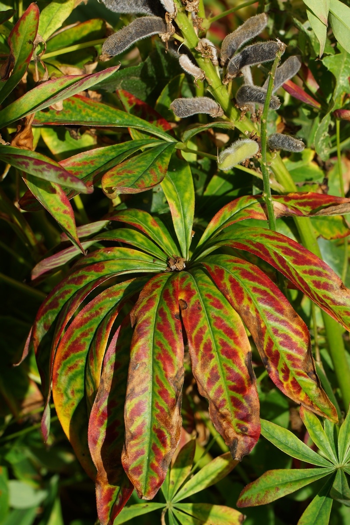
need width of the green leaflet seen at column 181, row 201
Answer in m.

0.017

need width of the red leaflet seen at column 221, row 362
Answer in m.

0.031

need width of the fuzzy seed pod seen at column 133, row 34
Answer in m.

0.011

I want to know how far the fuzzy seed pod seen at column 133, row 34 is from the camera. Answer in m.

0.324

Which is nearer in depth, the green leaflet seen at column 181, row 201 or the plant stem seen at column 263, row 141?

plant stem

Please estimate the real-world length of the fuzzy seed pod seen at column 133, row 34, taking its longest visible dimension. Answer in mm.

40

